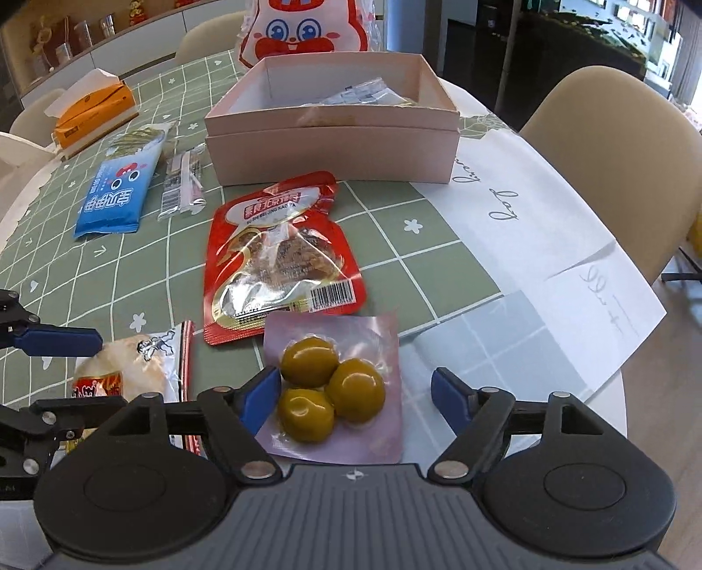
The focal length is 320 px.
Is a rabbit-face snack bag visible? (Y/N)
Y

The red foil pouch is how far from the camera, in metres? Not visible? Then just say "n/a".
0.190 m

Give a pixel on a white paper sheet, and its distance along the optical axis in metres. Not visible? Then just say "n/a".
547,246, 0.213 m

